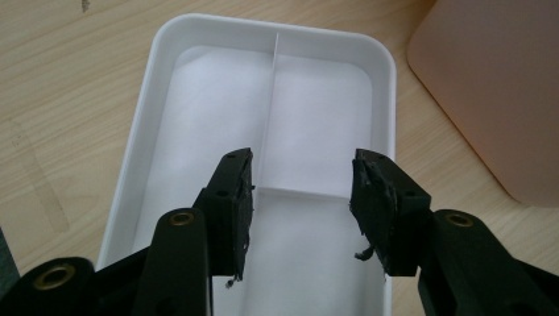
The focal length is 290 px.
The white tray near <154, 99> has a depth from the camera of 0.19 m.
From the lens, the surface at <355, 70> is about 0.21 m away.
Straight-line distance, the surface at <65, 95> to the white tray near <154, 99>: 0.07 m.
Weighing the surface at <65, 95> against the surface at <538, 156> for camera distance, the nearer is the surface at <538, 156>.
